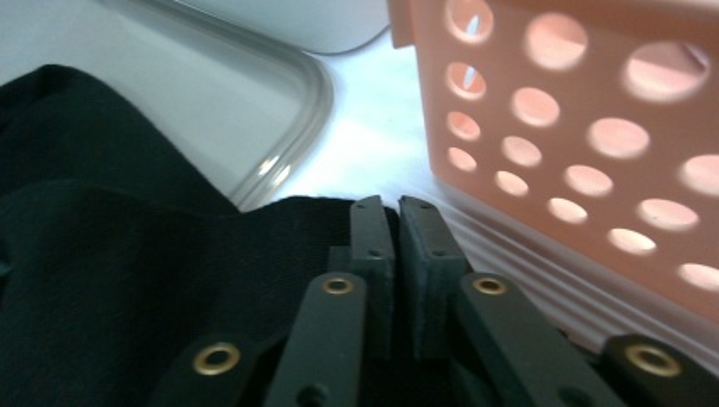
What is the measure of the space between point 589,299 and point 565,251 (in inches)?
0.57

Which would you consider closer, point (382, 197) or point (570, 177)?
point (570, 177)

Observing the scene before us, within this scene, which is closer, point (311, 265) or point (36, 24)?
point (311, 265)

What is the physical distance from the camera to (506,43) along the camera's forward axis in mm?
63

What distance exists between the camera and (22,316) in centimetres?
8.6

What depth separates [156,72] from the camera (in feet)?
0.608

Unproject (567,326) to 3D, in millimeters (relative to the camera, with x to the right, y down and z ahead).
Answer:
(58, 34, 101)

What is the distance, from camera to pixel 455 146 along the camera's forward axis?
0.101 metres

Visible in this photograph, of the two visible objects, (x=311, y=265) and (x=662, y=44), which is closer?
(x=662, y=44)

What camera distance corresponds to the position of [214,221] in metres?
0.114

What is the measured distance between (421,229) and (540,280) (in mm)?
49

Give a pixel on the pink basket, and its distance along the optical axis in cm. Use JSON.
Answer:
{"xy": [575, 128], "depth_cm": 6.8}

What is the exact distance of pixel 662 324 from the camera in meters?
0.097

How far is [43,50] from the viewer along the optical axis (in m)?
0.214

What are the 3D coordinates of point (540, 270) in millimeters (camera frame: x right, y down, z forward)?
(55, 20, 110)

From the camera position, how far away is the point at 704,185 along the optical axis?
6.1cm

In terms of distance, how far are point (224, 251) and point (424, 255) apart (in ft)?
0.199
